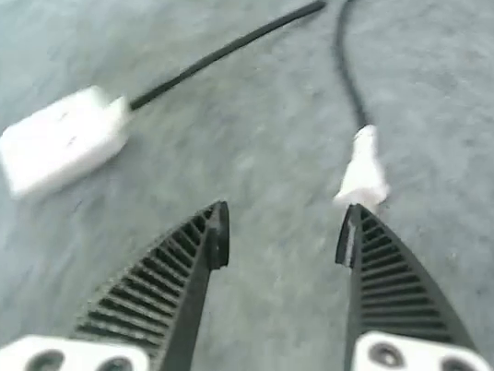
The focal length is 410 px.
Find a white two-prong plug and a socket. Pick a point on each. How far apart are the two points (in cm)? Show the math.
White two-prong plug: pixel (363, 172), depth ≈ 19.7 cm
Socket: pixel (61, 140), depth ≈ 19.3 cm
Offset across the image ≈ 14.2 cm
Depth offset = 19.7 − 19.3 = 0.4 cm
Distance = √(offset across the image² + depth offset²) = √(14.2² + 0.4²) = 14.2 cm
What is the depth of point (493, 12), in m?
0.256
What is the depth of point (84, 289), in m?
0.190
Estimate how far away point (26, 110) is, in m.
0.225
